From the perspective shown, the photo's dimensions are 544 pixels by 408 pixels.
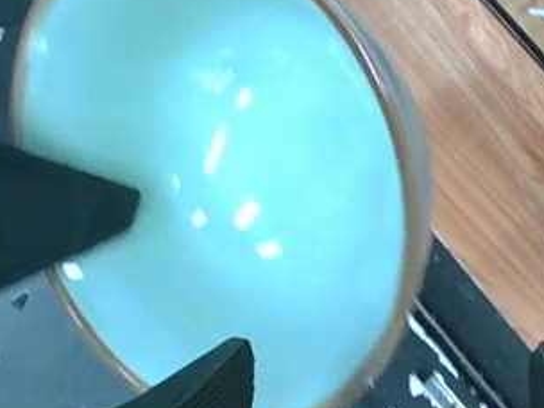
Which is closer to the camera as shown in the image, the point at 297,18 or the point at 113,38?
the point at 297,18

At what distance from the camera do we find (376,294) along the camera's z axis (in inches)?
6.70

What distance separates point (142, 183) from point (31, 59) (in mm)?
43

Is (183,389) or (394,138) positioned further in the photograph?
(394,138)

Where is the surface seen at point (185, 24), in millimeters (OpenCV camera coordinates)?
(-19, -42, 191)

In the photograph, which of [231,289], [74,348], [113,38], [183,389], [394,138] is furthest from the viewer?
[74,348]

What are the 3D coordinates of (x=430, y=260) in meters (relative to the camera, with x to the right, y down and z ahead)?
(0.076, 0.027, 0.364)

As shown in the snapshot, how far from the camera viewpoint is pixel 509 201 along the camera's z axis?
1.116 feet

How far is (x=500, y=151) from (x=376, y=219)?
0.185 metres

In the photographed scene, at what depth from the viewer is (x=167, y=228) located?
0.228 metres

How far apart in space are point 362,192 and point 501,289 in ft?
0.628

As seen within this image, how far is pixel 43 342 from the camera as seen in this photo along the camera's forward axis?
45.0cm

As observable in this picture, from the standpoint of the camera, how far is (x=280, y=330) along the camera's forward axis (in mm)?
207

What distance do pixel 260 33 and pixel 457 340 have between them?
22.5 centimetres

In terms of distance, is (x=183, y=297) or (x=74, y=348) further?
(x=74, y=348)

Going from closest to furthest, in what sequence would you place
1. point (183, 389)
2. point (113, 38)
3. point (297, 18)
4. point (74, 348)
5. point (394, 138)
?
1. point (183, 389)
2. point (394, 138)
3. point (297, 18)
4. point (113, 38)
5. point (74, 348)

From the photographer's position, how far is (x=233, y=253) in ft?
0.728

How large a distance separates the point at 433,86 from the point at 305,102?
0.577 ft

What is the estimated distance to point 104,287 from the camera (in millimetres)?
223

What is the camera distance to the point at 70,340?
1.456 ft

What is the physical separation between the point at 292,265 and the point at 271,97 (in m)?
0.045

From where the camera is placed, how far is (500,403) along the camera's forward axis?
0.355m

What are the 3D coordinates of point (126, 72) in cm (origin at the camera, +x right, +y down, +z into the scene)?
(-3.5, -3.3, 20.5)
